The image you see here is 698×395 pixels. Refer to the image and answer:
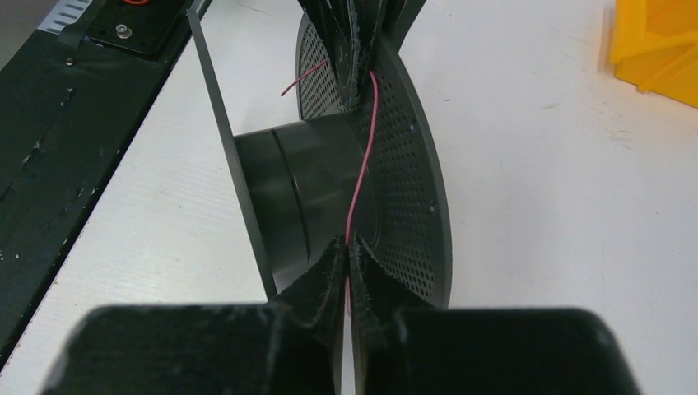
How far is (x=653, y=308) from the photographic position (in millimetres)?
321

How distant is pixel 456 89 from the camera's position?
38.1 centimetres

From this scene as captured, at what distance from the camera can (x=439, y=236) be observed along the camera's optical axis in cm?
13.5

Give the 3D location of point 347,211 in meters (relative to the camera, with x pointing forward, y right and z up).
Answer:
(0.180, -0.001, -0.005)

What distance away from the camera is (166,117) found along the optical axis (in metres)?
0.33

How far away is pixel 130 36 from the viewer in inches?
13.56

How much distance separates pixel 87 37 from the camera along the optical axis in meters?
0.34

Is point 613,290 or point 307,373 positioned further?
point 613,290

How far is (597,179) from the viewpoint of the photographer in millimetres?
364

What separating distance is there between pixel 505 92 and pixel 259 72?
265 mm

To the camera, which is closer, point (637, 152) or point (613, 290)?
point (613, 290)

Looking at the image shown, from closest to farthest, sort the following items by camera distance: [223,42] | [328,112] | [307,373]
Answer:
[307,373] < [328,112] < [223,42]

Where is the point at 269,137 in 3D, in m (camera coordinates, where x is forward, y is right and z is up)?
(0.178, -0.040, 0.032)

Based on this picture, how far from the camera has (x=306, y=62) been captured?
23.5 cm

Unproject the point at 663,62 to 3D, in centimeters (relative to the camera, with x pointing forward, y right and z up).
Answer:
(37.5, 33.4, 14.8)

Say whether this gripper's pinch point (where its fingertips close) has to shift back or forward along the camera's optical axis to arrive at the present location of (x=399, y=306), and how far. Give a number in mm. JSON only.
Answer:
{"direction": "back", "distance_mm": 72}

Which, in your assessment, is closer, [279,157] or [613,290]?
[279,157]

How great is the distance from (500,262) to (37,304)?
372 millimetres

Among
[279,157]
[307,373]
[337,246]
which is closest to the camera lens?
[307,373]

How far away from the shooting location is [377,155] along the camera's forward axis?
0.17 meters

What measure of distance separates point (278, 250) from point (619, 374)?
154mm

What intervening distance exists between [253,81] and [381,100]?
24.5cm

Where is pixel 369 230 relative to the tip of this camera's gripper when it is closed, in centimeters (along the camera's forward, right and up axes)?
(4.2, 1.2, 0.2)

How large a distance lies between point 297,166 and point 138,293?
0.19m

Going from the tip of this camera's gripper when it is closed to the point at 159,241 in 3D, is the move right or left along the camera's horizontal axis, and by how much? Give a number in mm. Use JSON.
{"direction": "left", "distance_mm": 153}

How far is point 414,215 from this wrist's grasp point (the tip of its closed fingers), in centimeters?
3.1

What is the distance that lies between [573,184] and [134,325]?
40.9cm
